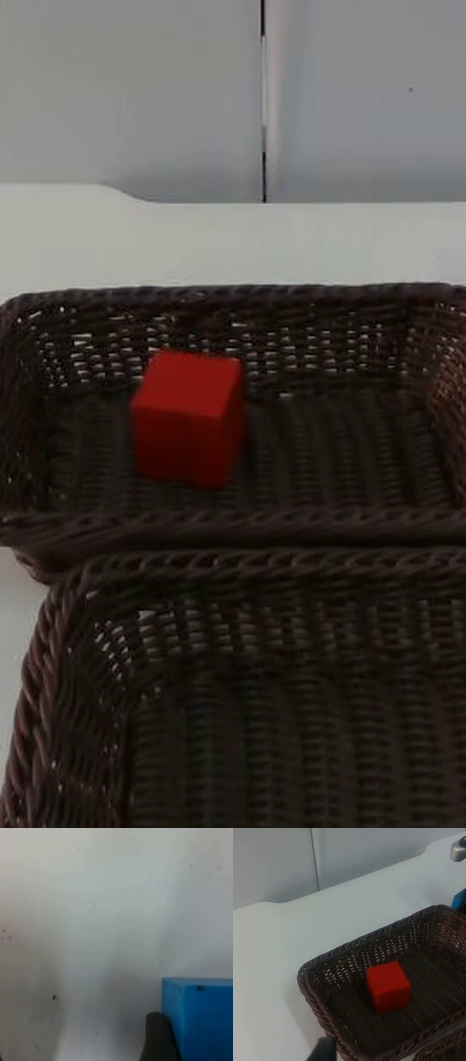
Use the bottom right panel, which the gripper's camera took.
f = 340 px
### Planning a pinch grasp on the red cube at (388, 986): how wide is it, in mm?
It measures about 58 mm.

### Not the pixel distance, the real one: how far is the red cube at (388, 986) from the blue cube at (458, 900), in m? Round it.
It's about 0.25 m.

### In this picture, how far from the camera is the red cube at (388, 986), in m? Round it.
0.47 m, roughly.

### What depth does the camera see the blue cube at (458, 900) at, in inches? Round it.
The depth is 24 in.

